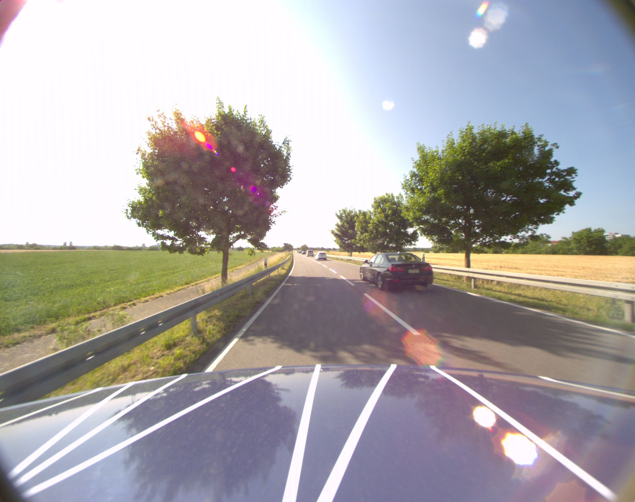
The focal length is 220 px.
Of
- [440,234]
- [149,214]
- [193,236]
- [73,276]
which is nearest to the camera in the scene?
[193,236]

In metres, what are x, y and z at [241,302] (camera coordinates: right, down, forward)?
(-2.60, 1.63, 7.50)

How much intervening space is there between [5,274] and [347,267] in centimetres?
3580

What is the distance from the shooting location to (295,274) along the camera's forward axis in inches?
658

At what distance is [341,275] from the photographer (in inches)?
583

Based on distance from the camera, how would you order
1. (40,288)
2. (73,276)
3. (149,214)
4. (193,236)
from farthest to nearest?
(73,276) > (40,288) > (149,214) > (193,236)

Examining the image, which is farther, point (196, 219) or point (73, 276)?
point (73, 276)

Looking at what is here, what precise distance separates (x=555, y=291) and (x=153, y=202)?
577 inches

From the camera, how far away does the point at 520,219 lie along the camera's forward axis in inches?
415

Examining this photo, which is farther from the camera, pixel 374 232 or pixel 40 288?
pixel 374 232

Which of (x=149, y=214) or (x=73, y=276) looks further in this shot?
(x=73, y=276)

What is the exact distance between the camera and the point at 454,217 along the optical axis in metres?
10.9

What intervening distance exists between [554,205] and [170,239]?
61.7 feet

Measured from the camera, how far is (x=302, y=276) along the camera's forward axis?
50.0 feet

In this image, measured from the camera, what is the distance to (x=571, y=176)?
31.5 ft

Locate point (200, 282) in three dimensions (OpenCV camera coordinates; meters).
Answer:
(-10.80, 2.63, 20.35)

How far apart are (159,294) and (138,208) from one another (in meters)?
7.05

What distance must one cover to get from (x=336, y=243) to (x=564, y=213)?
3044 cm

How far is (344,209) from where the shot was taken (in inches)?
1568

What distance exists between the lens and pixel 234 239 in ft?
46.0

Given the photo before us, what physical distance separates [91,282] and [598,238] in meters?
133

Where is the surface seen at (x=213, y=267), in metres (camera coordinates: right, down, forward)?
(-15.89, 2.04, 33.69)

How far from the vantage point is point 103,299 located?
1244 centimetres
